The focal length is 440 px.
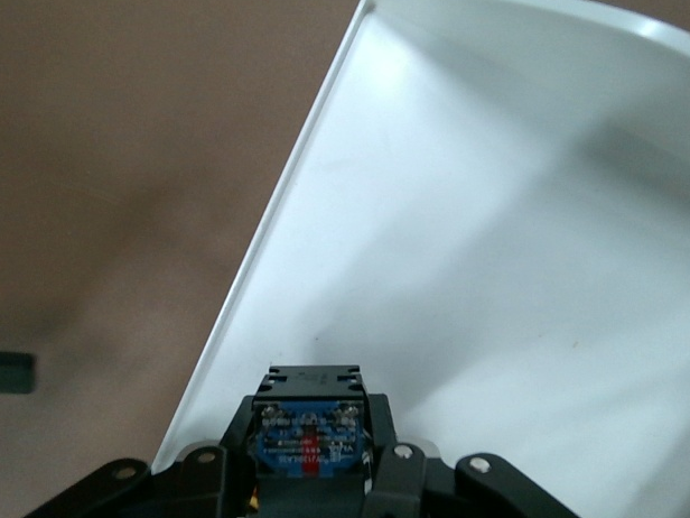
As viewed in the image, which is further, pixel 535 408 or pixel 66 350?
pixel 66 350

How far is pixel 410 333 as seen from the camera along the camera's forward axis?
0.193 metres

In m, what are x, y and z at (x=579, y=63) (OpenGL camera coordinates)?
(0.093, 0.077, -0.170)

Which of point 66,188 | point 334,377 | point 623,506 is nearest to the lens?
point 334,377

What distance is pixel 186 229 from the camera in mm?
260

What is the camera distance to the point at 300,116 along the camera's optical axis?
0.243 meters

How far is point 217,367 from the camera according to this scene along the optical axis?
8.07 inches

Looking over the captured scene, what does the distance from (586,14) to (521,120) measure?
4.8 cm

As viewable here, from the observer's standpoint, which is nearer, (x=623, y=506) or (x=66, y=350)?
(x=623, y=506)

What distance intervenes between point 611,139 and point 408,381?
0.432ft

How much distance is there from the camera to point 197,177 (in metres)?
0.254

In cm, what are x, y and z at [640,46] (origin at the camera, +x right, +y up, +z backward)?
(11.3, 8.1, -16.4)

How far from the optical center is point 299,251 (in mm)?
191

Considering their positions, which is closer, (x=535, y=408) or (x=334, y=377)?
(x=334, y=377)

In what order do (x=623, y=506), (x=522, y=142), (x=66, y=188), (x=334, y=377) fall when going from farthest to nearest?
1. (x=66, y=188)
2. (x=623, y=506)
3. (x=522, y=142)
4. (x=334, y=377)

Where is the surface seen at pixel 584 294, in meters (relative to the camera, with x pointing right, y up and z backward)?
(0.101, -0.015, -0.183)

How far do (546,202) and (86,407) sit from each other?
0.295 metres

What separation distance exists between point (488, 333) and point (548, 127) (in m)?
0.089

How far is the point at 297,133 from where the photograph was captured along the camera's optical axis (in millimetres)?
243

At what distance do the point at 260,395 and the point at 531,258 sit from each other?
0.405 feet

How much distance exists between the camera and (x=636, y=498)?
0.639 ft

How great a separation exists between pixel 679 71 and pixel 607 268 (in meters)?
0.079

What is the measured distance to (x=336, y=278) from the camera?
19.2 centimetres
